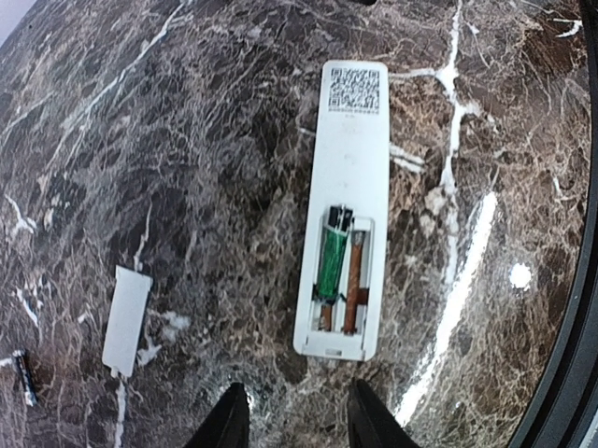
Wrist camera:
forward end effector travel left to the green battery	5 cm
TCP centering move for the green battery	Right 2 cm, then up 3 cm
